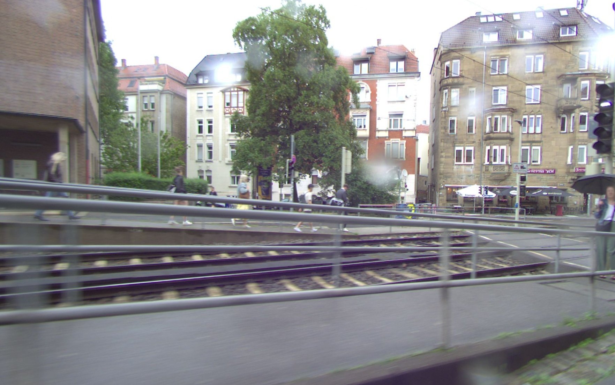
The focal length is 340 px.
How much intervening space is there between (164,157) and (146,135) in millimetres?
2153

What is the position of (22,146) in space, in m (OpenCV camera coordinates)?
(-14.42, -2.25, 18.04)

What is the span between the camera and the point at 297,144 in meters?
22.2

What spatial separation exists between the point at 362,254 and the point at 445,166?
36.8 meters

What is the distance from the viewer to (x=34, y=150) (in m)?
18.2

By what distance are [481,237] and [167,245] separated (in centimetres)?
1068

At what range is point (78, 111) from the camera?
62.8 feet

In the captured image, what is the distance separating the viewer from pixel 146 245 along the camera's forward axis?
8.93 meters

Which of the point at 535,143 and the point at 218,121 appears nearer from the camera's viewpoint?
the point at 535,143

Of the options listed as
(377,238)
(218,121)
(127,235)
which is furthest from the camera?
(218,121)

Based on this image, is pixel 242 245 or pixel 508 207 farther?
pixel 508 207

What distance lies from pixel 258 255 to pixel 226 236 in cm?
262

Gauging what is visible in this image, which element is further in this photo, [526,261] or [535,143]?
[535,143]

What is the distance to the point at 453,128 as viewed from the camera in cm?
4152

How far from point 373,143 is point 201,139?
961 inches

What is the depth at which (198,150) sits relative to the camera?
165 feet

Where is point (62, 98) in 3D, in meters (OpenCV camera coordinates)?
(-12.94, -4.75, 18.79)

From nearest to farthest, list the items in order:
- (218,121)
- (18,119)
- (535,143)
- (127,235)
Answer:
(127,235) < (18,119) < (535,143) < (218,121)

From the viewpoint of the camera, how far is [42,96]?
60.3 feet

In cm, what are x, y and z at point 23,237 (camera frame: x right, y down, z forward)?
(-627, 96, 784)

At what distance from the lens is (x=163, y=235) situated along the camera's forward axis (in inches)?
363

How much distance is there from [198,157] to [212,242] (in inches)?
1696

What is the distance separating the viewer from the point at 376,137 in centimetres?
4368
